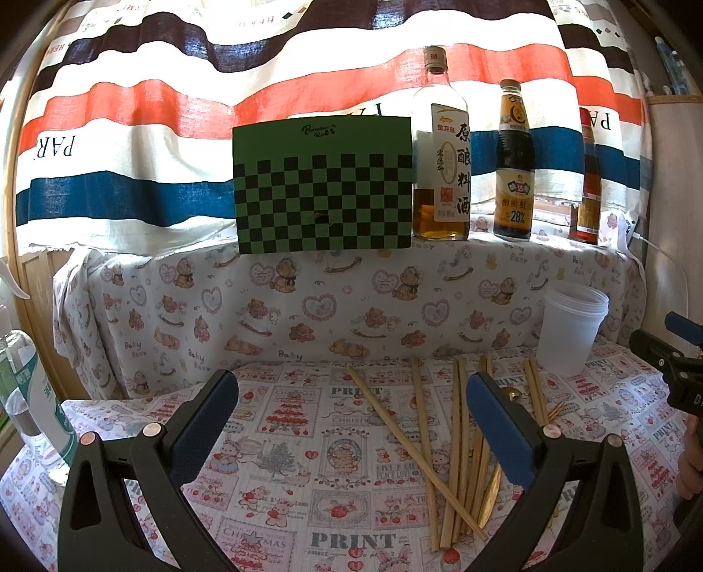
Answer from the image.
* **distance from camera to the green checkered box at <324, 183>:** 23.5 centimetres
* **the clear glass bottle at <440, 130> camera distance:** 24.7 centimetres
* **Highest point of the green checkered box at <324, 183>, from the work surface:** 26.7 centimetres
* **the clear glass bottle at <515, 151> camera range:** 28.0 centimetres
